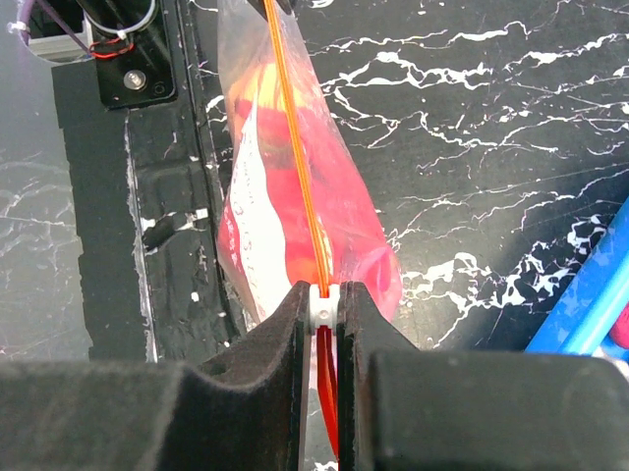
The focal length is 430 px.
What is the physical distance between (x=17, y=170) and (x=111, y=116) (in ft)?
0.315

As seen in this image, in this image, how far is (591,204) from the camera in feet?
1.262

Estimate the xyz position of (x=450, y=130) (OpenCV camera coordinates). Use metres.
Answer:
(0.132, -0.102, 0.403)

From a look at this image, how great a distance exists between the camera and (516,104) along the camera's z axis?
406 mm

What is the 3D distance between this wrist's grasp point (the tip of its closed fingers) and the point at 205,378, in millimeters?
110

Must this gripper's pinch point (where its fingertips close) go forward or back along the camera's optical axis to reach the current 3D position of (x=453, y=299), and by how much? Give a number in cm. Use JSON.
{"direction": "forward", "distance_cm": 22.4}

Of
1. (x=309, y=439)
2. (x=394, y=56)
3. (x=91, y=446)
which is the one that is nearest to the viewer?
(x=91, y=446)

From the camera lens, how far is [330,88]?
0.415m

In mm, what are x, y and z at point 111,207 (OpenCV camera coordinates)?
(-182, -25, 400)

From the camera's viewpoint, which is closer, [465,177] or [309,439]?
[309,439]

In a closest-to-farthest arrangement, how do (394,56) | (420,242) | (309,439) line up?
(309,439)
(420,242)
(394,56)

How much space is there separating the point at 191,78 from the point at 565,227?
15.17 inches

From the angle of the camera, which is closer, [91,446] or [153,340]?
[91,446]

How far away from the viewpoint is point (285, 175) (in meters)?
0.170

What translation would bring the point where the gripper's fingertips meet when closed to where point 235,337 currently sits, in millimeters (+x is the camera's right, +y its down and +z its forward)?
(-73, 70, 229)

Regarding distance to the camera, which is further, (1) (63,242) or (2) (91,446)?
(1) (63,242)

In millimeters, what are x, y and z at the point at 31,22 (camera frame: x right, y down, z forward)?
(-272, -207, 438)

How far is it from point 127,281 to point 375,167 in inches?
9.64

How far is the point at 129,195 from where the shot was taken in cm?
40.0

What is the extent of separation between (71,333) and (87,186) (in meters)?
0.130

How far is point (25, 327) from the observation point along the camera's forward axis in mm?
384

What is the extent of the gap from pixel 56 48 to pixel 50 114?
0.067 m

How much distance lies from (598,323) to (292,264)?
20.2 centimetres

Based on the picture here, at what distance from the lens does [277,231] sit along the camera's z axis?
170 mm

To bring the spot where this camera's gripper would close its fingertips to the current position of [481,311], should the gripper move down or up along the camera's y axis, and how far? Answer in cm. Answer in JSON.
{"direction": "down", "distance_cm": 5.0}

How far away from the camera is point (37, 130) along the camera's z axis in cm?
41.8

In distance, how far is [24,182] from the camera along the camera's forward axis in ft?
1.340
